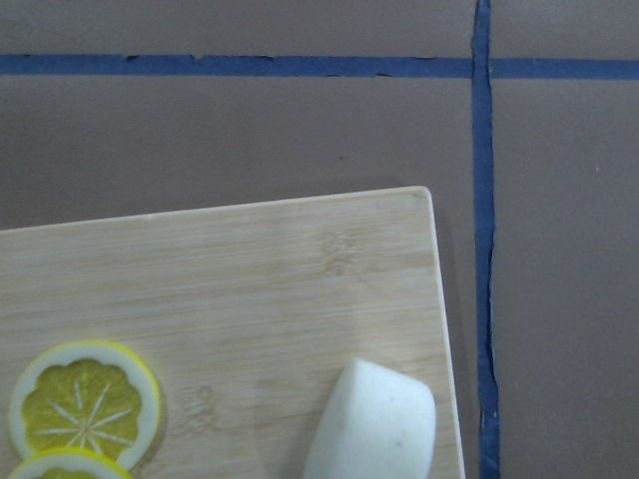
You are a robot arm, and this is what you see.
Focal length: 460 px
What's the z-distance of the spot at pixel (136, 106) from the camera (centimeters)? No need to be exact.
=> Around 21 cm.
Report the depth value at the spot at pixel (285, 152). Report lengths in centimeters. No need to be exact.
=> Its depth is about 21 cm.
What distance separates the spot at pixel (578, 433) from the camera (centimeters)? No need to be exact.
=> Approximately 21 cm.
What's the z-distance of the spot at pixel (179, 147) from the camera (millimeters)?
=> 213 mm.
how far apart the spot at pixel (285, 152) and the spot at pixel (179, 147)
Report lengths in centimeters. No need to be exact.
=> I get 5 cm.
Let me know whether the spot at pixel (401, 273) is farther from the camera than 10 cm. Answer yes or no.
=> Yes
